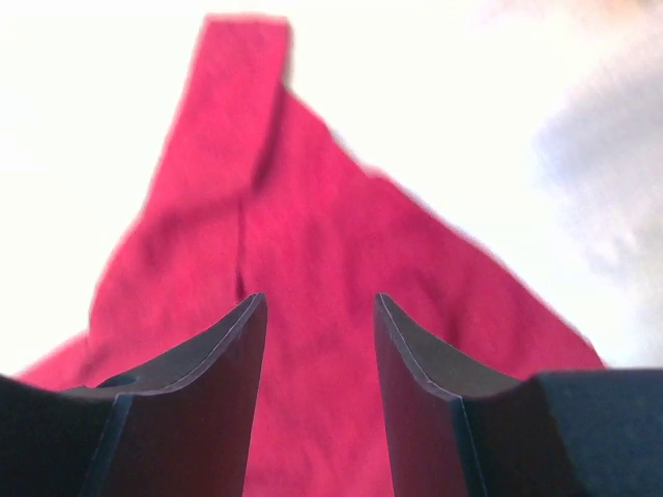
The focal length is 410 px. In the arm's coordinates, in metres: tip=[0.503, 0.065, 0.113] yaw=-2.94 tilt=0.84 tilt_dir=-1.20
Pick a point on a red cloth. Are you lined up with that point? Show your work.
Red cloth: at (259, 206)
Going straight down, the gripper lands at: (353, 277)
Gap right in the image: about -0.056 m
Gap up in the image: about 0.042 m
Image right, in the arm's axes = (cos(yaw), sin(yaw)) = (cos(-2.94), sin(-2.94)) = (-0.980, -0.200)
Image up, in the arm's axes = (-sin(yaw), cos(yaw)) = (0.200, -0.980)
Move = gap right * image right + gap up * image up = -0.056 * (-0.980, -0.200) + 0.042 * (0.200, -0.980) = (0.063, -0.030) m
New position = tip + move = (0.503, 0.065) + (0.063, -0.030) = (0.566, 0.035) m
Length of the move = sqrt(0.063^2 + (-0.030)^2) = 0.070 m
Lined up (within 0.02 m)? 0.070 >= 0.02, so no
